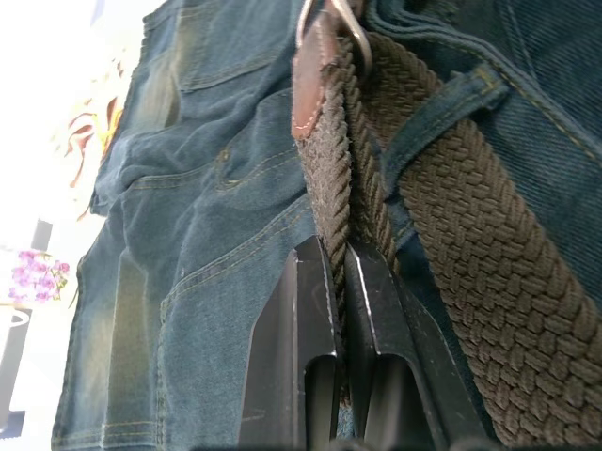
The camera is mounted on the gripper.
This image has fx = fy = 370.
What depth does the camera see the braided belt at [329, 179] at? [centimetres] 9.4 centimetres
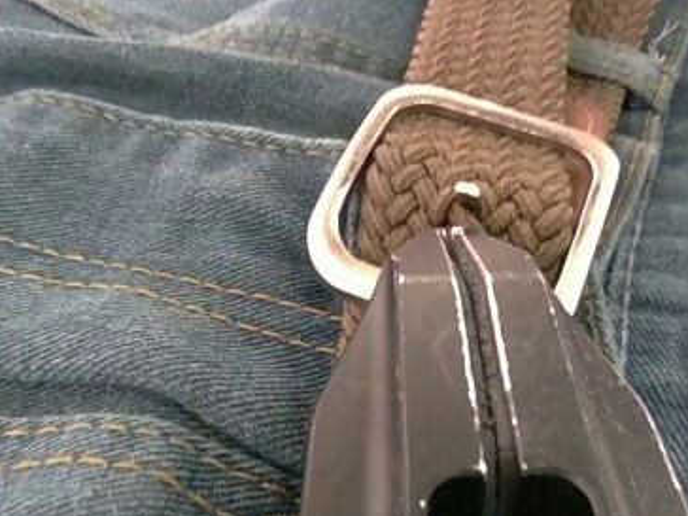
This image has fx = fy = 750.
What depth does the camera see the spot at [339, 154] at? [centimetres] 13.2 centimetres
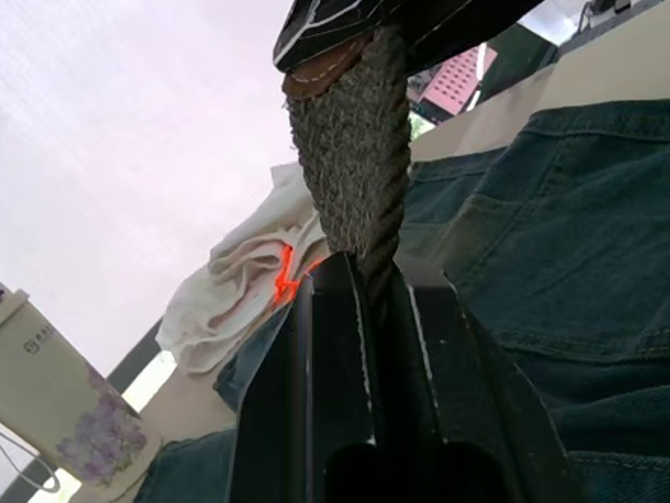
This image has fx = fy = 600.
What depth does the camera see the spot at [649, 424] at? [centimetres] 18.4 centimetres
